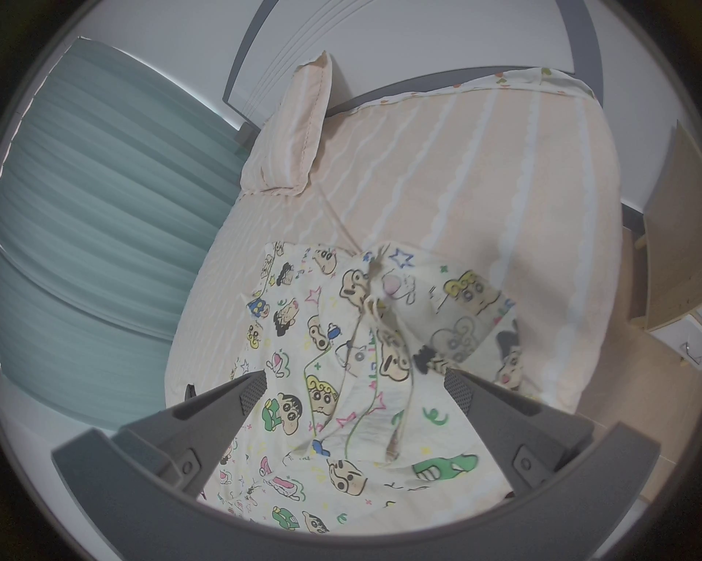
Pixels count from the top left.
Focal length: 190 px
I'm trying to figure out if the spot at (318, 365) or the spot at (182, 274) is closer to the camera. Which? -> The spot at (318, 365).
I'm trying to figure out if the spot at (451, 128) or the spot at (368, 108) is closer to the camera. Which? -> The spot at (451, 128).
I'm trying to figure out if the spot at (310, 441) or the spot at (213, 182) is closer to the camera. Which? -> The spot at (310, 441).
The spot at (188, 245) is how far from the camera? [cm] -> ~111.9 cm.
